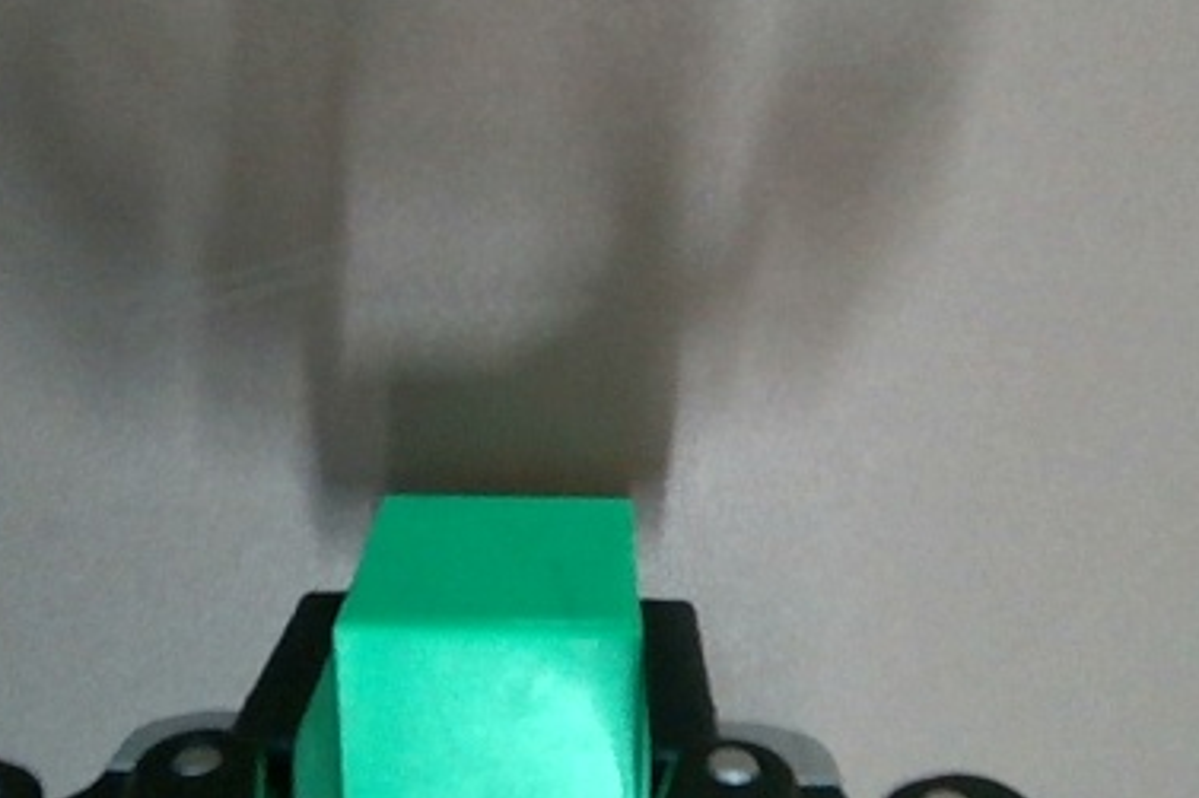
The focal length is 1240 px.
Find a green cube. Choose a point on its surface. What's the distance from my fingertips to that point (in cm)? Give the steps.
Where the fingertips would meet: pixel (495, 724), depth ≈ 16.4 cm
Green cube: pixel (488, 627), depth ≈ 13.1 cm
Forward = object depth − fingertip depth = 13.1 − 16.4 = -3.3 cm
Right of the fingertips ≈ 0.1 cm
Down from the fingertips ≈ -2.3 cm
Total distance = √(forward² + right² + down²) = √((-3.3)² + 0.1² + (-2.3)²) = 4.0 cm
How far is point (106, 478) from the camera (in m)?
0.175
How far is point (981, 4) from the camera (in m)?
0.156
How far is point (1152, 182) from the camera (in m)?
0.164
